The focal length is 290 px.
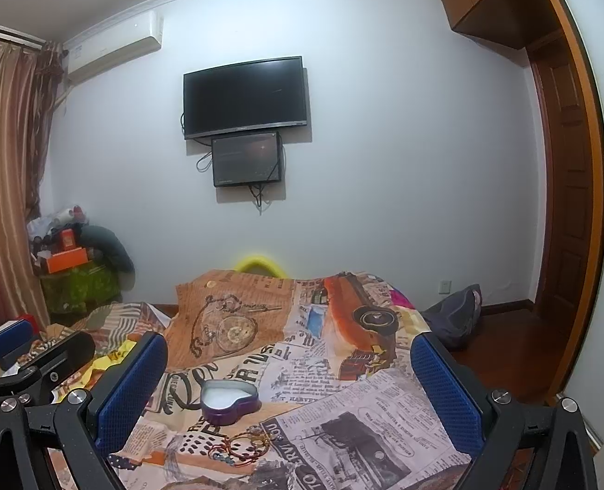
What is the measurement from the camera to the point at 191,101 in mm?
1457

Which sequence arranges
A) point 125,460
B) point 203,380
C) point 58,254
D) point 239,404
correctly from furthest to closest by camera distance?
point 58,254 > point 203,380 > point 239,404 > point 125,460

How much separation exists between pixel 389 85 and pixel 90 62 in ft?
6.802

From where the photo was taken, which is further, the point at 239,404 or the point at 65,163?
the point at 65,163

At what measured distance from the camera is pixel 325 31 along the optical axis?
4.635 ft

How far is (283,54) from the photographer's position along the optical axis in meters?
1.457

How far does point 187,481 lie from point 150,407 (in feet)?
0.744

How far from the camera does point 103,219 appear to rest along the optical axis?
1673mm

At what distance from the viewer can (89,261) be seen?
1429 millimetres

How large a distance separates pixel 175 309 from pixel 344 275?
0.725 m

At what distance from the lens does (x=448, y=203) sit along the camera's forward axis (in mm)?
1620

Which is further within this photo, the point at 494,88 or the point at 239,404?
the point at 494,88

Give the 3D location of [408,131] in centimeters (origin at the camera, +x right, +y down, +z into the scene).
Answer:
(64.2, -68.3, 153.9)

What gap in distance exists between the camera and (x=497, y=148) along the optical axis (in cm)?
152.5

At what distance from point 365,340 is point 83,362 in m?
0.756

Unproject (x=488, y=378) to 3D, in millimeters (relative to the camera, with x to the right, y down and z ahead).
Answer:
(981, 680, 1135)

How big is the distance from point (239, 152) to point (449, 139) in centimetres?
127.7

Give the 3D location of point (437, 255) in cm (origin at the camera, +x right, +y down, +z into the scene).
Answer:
(86.9, 6.1, 169.3)

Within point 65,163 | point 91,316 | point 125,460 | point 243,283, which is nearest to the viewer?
point 125,460

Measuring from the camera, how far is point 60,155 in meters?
1.570

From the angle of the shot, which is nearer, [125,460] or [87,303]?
[125,460]

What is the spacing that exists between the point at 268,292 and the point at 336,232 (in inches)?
30.90

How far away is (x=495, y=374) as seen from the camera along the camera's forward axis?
115.0 centimetres
